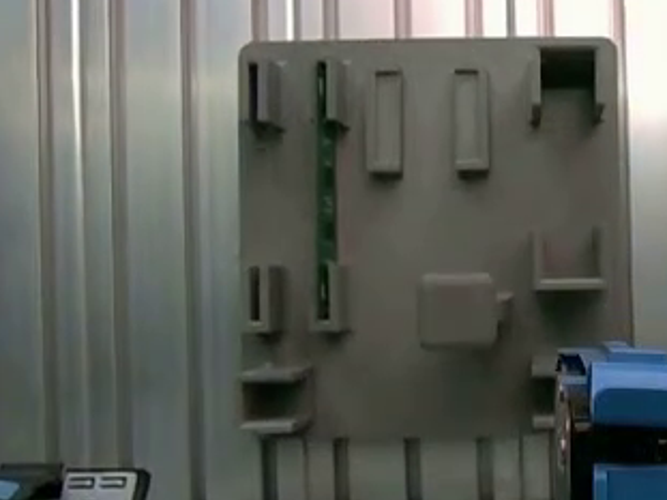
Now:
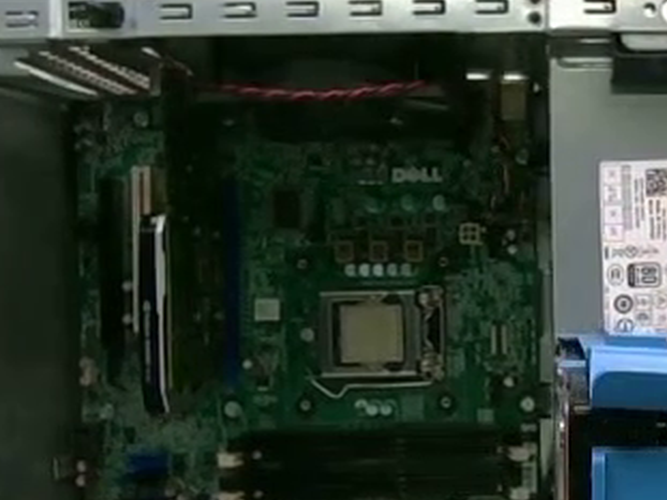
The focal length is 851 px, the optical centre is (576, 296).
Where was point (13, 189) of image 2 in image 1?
out of view
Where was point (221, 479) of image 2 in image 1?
out of view
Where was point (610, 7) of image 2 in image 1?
out of view
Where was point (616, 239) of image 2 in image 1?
out of view
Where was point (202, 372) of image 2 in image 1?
out of view
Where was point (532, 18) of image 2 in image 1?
out of view
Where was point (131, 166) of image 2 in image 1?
out of view
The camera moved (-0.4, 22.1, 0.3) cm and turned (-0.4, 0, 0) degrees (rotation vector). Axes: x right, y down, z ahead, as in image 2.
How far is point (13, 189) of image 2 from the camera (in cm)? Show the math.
Match in image 1: out of view, so can't triangulate
Depth ≈ 39.7 cm
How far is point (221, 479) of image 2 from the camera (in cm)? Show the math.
Match in image 1: out of view, so can't triangulate
Depth ≈ 43.0 cm
